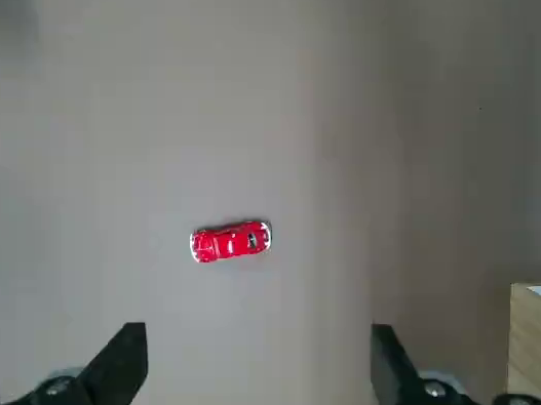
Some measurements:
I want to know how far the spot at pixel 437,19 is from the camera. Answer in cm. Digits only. 53.6
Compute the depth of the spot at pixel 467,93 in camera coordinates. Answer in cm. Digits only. 54.8
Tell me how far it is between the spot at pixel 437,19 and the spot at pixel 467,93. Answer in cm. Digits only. 10.9
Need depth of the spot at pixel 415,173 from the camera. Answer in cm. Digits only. 56.5
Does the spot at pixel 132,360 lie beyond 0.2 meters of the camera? No
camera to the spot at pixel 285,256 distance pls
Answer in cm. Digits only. 58.9
